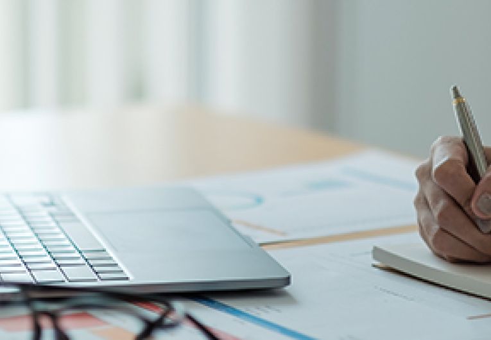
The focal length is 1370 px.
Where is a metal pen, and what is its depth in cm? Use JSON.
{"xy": [471, 143], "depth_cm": 94.2}
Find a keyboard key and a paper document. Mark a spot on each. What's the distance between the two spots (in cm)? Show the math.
Keyboard key: pixel (81, 236), depth ≈ 97.1 cm
Paper document: pixel (318, 196), depth ≈ 120.9 cm
Offset in the image plane ≈ 18.2 cm
Depth offset = 120.9 - 97.1 = 23.8 cm
Distance = sqrt(offset in the image plane^2 + depth offset^2) = sqrt(18.2^2 + 23.8^2) = 30.0 cm
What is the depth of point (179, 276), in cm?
88.3
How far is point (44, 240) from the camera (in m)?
0.95
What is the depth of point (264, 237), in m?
1.05
